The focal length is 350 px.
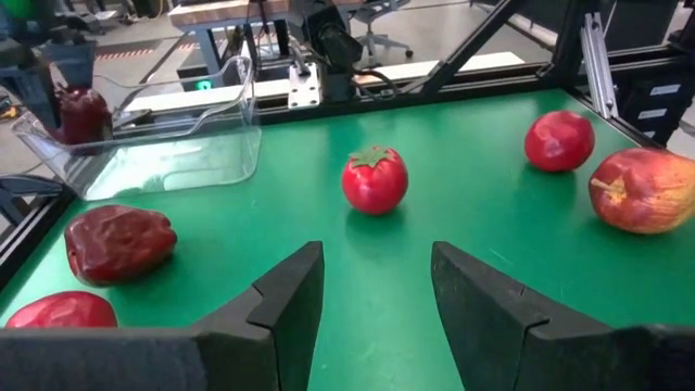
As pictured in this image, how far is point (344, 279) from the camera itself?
12.39 inches

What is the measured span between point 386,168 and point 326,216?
0.088m

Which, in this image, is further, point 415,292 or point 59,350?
point 415,292

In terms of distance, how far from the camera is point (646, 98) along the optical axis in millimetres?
571

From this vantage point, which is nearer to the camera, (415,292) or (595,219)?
(415,292)

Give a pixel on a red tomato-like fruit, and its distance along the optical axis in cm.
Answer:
(374, 178), 33.5 cm

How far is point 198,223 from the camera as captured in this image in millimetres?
389

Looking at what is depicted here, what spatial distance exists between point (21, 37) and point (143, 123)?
242 mm

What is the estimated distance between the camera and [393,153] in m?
0.349

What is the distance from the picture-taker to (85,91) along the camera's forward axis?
41.0 cm

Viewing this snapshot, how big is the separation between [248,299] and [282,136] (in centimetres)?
46.9

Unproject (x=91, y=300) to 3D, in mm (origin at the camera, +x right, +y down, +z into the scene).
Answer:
(-191, 75, 257)

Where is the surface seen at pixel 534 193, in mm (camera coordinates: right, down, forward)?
(198, -6, 376)

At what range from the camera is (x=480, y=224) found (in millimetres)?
349

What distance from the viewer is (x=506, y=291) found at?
0.236 ft

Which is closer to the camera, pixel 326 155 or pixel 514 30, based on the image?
pixel 326 155

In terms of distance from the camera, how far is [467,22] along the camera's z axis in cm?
353.4

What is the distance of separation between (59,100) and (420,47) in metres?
3.126
